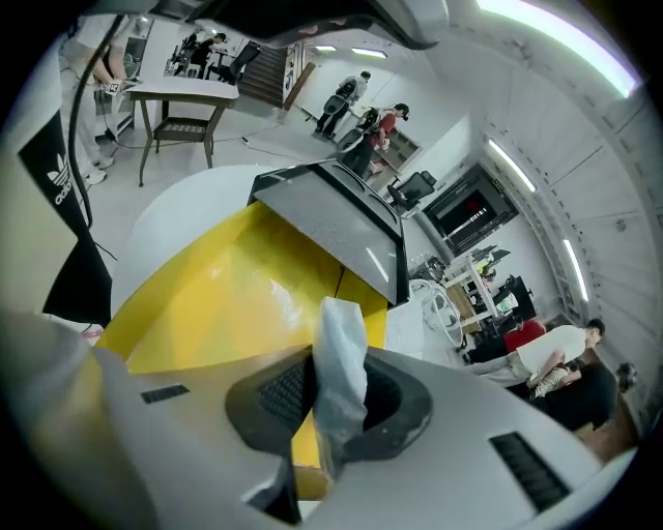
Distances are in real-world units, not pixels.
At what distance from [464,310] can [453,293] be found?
0.775ft

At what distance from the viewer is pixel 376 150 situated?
2322 millimetres

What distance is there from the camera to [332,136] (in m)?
2.86

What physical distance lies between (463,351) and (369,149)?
11.367 feet

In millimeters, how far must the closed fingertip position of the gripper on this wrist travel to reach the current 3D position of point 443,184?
4870

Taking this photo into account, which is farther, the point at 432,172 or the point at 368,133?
the point at 432,172

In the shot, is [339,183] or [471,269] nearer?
[339,183]

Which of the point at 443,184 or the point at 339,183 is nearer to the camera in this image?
the point at 339,183

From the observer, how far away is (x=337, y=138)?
2852mm

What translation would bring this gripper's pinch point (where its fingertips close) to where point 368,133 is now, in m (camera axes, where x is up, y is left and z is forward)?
(1.934, -0.518, 1.711)

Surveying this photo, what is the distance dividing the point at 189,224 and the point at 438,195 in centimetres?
519.6

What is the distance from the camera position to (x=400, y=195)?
2.54 m

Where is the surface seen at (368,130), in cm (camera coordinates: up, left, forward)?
(190.1, -50.9, 179.6)

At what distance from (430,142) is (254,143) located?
9.004ft

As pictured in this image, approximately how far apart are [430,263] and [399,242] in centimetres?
179.0

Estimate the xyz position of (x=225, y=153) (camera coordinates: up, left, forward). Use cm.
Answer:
(123.6, 119.1, 132.1)

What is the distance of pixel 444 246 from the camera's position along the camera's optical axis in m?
4.13

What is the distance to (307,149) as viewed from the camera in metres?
2.36

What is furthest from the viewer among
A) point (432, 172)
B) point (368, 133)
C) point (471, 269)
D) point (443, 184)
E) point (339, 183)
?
point (443, 184)

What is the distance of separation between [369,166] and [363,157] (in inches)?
11.89

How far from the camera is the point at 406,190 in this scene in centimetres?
260.1

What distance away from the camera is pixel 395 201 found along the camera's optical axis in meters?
2.53

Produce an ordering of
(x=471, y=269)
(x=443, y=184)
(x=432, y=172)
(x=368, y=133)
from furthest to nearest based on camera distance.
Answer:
1. (x=443, y=184)
2. (x=432, y=172)
3. (x=368, y=133)
4. (x=471, y=269)

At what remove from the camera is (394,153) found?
7.760 ft

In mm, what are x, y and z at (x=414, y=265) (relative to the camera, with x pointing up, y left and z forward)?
(-15, -1297, 2298)
